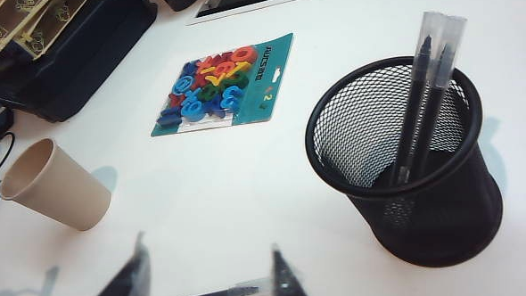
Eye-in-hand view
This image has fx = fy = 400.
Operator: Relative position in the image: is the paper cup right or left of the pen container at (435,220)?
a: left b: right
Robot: a
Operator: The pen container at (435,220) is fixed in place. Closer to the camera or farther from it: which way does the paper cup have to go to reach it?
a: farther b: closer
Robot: b
